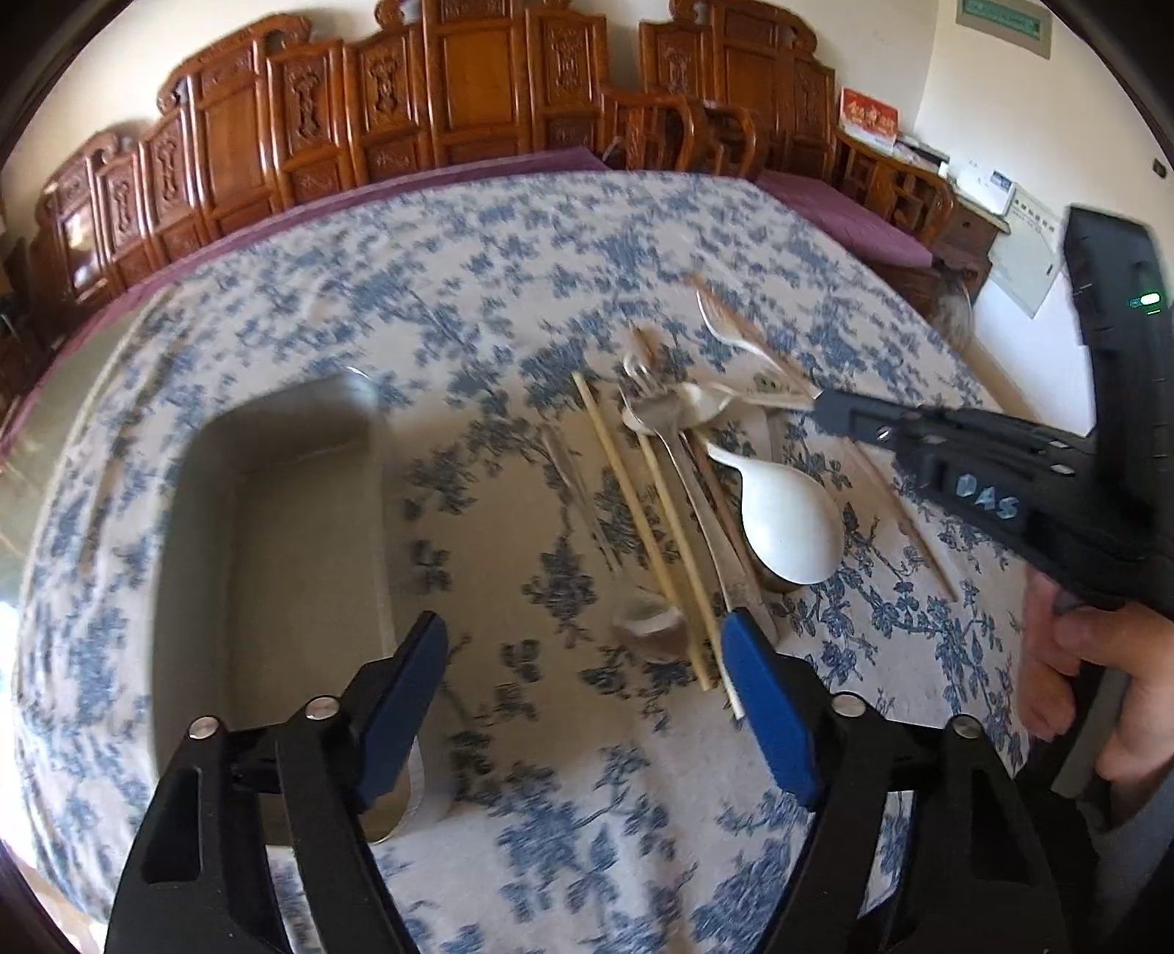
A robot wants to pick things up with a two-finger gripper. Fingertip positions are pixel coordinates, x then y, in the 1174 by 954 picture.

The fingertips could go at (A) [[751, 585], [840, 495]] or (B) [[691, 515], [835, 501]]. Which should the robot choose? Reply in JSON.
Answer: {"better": "B", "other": "off_balance"}

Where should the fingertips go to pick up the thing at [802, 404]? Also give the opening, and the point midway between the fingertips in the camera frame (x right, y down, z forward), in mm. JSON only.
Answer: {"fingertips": [[674, 382], [742, 438]], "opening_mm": 56, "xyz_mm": [72, -54, 258]}

